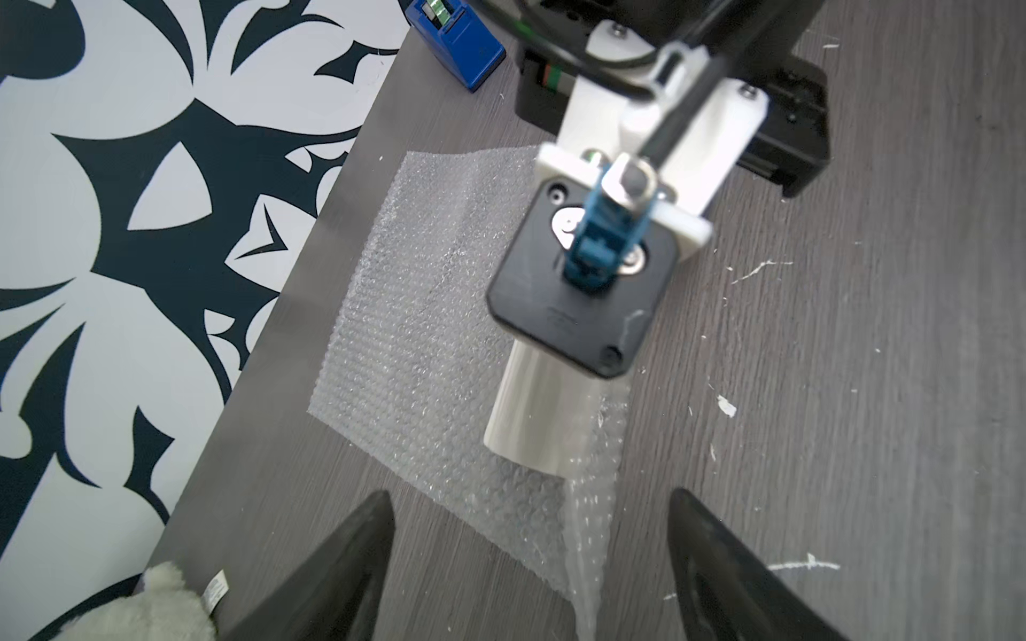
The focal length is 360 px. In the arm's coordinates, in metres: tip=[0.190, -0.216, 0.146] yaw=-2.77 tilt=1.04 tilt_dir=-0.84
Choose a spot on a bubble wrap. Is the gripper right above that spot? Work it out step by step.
Bubble wrap: at (418, 345)
Spot straight below the gripper: (644, 509)
Error right in the image ≈ -0.182 m
Error up in the image ≈ 0.125 m
Image right, in the arm's axes = (cos(yaw), sin(yaw)) = (cos(-2.77), sin(-2.77)) = (-0.932, -0.363)
Image up, in the arm's axes = (-sin(yaw), cos(yaw)) = (0.363, -0.932)
Move = error right × image right + error up × image up = -0.182 × (-0.932, -0.363) + 0.125 × (0.363, -0.932) = (0.215, -0.050) m
Target = tip + move = (0.190, -0.216) + (0.215, -0.050) = (0.405, -0.266) m
Distance to move = √(0.215² + (-0.050)²) = 0.221 m
Lined up (within 0.02 m)? 0.221 ≥ 0.02, so no
